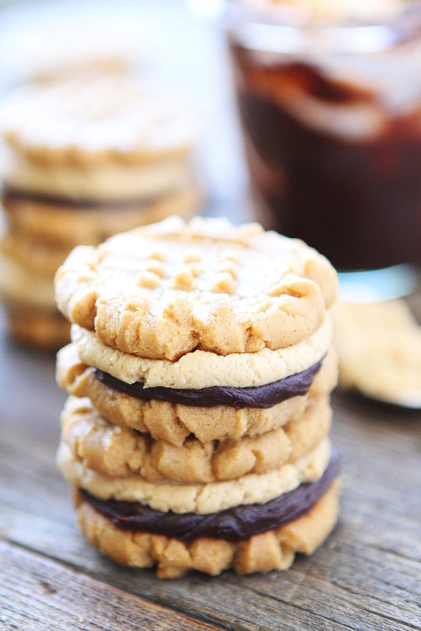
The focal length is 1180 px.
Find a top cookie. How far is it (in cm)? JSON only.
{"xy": [197, 288], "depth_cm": 24.9}
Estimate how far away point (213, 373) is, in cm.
23.6
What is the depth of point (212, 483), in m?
0.25
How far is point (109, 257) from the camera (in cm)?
26.3
